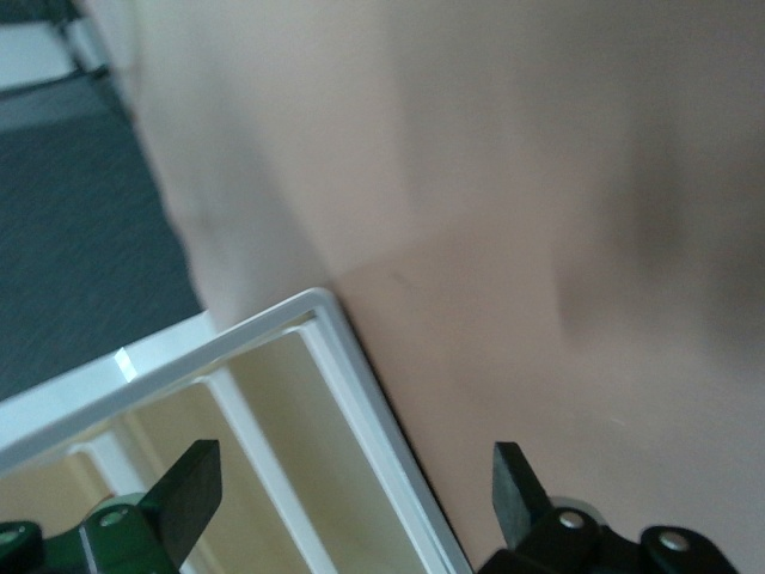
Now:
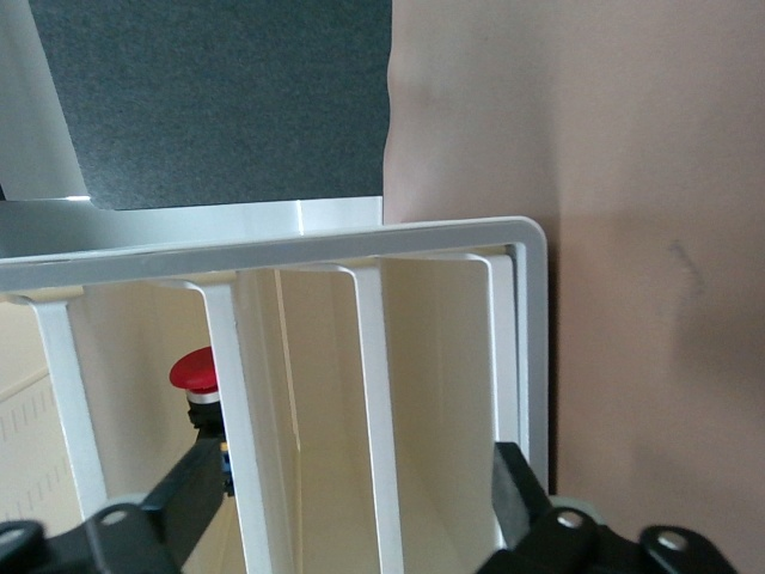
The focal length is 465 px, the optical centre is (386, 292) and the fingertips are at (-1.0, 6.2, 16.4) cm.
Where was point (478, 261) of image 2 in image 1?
[295, 331]
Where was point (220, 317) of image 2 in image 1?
[113, 460]
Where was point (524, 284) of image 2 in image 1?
[332, 331]
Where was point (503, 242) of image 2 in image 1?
[306, 310]
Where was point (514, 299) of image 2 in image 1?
[331, 345]
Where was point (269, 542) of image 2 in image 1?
out of view
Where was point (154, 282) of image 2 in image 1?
[34, 463]
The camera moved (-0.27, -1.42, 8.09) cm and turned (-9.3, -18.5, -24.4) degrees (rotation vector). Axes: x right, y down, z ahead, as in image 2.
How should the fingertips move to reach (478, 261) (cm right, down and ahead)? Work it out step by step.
In image 1: (295, 331)
Lens distortion: small
With the camera's turn undone = (295, 331) rotated by (9.3, 18.5, 24.4) degrees = (450, 248)
Disparity in x = 450 − 478 = -28 px
Pixels from centre = 450 − 386 = 64 px
Depth = (focal length × move right − pixels from centre × move ahead) ÷ disparity = (465 × (-0.27) − 64 × 8.09) ÷ (-28) = (-125.55 − 517.76) ÷ (-28) = -643.31 ÷ (-28) = 23.0 cm
Right of the camera = (x − centre x) × depth ÷ focal length = (478 − 386) × 23.0 ÷ 465 = 4.6 cm
Down from the camera = (y − centre y) × depth ÷ focal length = (261 − 292) × 23.0 ÷ 465 = -1.5 cm
From the fingertips = (right, down, depth) − fingertips = (4.6, -1.5, 23.0) − (-1.0, 6.2, 16.4) = (5.6, -7.7, 6.6) cm
Between the fingers? no
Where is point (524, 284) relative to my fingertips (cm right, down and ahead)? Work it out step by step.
In image 1: (332, 331)
Lens distortion: small
With the camera's turn undone = (332, 331) rotated by (9.3, 18.5, 24.4) degrees = (484, 263)
Disparity in x = 484 − 524 = -40 px
Pixels from centre = 484 − 386 = 98 px
Depth = (focal length × move right − pixels from centre × move ahead) ÷ disparity = (465 × (-0.27) − 98 × 8.09) ÷ (-40) = (-125.55 − 792.82) ÷ (-40) = -918.37 ÷ (-40) = 23.0 cm
Right of the camera = (x − centre x) × depth ÷ focal length = (524 − 386) × 23.0 ÷ 465 = 6.8 cm
Down from the camera = (y − centre y) × depth ÷ focal length = (284 − 292) × 23.0 ÷ 465 = -0.4 cm
From the fingertips = (right, down, depth) − fingertips = (6.8, -0.4, 23.0) − (-1.0, 6.2, 16.4) = (7.8, -6.6, 6.6) cm
Between the fingers? no
